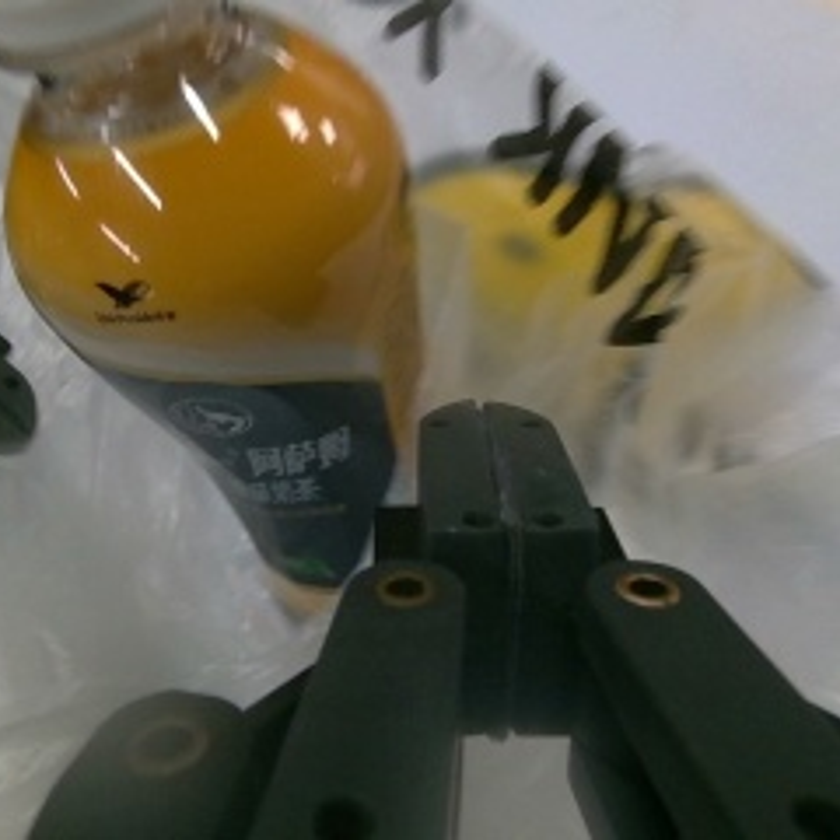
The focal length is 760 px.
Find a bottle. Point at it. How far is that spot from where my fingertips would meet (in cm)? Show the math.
Where the fingertips would meet: pixel (471, 463), depth ≈ 11.2 cm
Bottle: pixel (208, 229), depth ≈ 8.9 cm
Forward = object depth - fingertip depth = 8.9 - 11.2 = -2.3 cm
Right of the fingertips ≈ -3.3 cm
Down from the fingertips ≈ -2.9 cm
Distance = √(forward² + right² + down²) = √((-2.3)² + (-3.3)² + (-2.9)²) = 5.0 cm
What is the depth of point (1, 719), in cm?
20.0
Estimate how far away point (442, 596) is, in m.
0.071
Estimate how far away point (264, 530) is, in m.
0.150
